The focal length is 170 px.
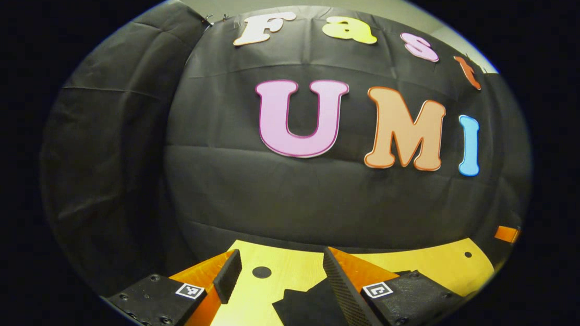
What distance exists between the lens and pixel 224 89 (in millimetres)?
538

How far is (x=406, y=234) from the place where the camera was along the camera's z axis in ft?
1.499

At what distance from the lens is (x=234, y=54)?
1.727 ft

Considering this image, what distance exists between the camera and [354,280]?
70 mm

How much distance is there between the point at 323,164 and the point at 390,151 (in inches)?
8.79

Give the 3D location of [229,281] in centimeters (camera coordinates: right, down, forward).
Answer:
(-4.2, 9.3, 8.1)

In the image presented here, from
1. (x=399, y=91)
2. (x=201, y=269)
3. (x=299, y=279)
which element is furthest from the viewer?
(x=399, y=91)

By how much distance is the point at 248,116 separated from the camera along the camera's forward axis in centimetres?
52.5

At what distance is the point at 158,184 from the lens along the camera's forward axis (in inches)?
20.93

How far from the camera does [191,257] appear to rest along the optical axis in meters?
0.588

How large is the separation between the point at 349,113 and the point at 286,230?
47.5cm

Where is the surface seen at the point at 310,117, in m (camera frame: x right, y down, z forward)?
(0.064, -0.161, 0.490)

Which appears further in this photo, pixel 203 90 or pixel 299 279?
pixel 203 90

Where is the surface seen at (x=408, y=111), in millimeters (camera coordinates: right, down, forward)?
(381, -195, 409)

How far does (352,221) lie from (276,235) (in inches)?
10.51

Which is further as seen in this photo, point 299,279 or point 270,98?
point 270,98

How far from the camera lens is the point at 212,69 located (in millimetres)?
544

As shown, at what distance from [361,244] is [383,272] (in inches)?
20.62

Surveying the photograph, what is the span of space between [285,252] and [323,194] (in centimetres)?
23.5

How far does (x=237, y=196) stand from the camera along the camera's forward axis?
0.535 meters

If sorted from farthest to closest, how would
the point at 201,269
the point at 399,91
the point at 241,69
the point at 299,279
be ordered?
the point at 241,69 > the point at 399,91 > the point at 299,279 > the point at 201,269

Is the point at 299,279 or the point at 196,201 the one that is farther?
the point at 196,201

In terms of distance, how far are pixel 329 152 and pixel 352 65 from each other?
359mm
